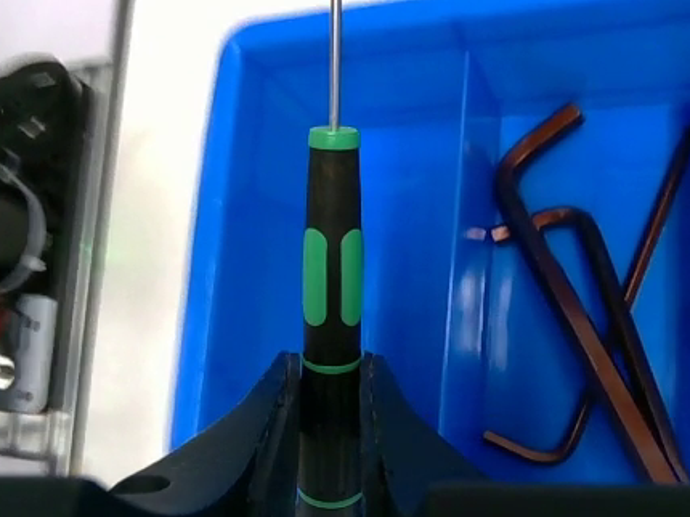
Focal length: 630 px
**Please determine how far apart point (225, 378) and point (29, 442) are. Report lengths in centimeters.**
19.1 cm

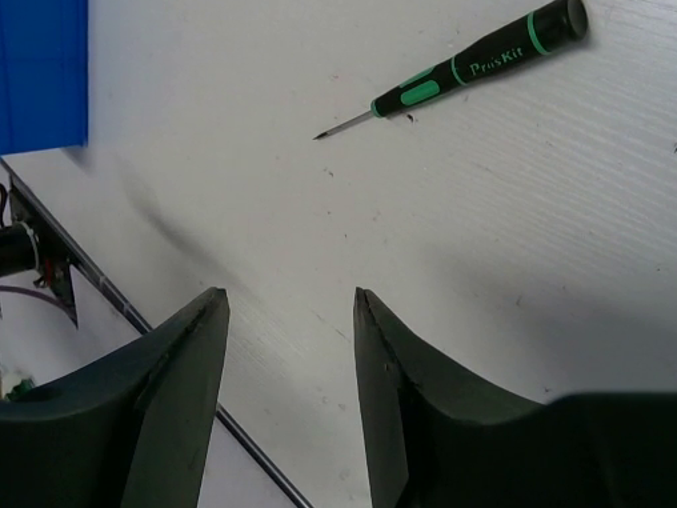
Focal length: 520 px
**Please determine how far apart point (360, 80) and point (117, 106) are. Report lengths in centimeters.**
27.2 cm

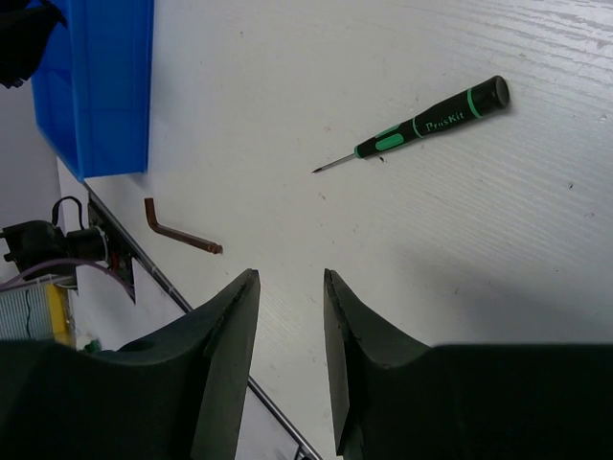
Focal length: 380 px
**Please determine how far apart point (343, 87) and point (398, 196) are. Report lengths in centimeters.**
8.6 cm

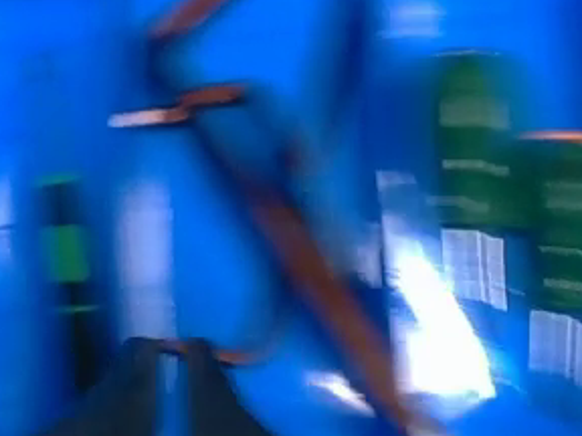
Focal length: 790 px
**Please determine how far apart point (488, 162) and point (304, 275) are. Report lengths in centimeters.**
7.3 cm

